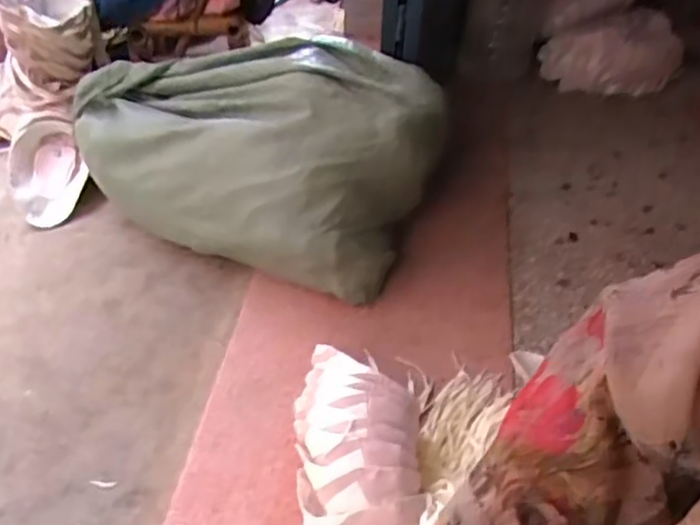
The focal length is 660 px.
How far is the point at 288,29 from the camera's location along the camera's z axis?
2456 mm

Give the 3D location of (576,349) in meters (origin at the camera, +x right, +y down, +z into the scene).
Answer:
(0.127, 0.049, 0.362)

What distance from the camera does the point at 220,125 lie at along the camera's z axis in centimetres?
120.7

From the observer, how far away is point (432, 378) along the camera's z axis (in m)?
1.16

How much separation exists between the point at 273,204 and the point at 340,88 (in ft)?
0.84

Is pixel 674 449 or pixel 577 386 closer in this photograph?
pixel 674 449

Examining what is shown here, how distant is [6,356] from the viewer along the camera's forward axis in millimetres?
1201

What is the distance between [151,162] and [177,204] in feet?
0.30

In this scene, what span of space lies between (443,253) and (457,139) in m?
0.24

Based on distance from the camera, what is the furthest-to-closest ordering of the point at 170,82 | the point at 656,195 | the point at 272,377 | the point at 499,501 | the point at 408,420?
the point at 656,195, the point at 170,82, the point at 272,377, the point at 408,420, the point at 499,501

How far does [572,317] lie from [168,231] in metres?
0.79

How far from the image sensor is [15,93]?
157.7 cm

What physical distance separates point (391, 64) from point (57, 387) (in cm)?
84.4

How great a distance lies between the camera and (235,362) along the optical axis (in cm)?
117.5

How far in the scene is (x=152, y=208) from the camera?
4.320ft

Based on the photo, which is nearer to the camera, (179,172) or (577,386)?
(577,386)

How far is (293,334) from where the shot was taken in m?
1.22

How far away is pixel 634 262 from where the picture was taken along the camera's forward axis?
4.374ft

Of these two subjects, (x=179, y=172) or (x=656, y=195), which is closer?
(x=179, y=172)

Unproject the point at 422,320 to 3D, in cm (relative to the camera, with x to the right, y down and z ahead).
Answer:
(13.8, 10.9, 123.8)

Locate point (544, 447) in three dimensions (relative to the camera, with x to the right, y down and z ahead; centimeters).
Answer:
(9.7, 9.2, 32.3)

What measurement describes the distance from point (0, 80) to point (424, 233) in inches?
44.16

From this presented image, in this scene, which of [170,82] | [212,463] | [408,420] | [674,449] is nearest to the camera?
[674,449]
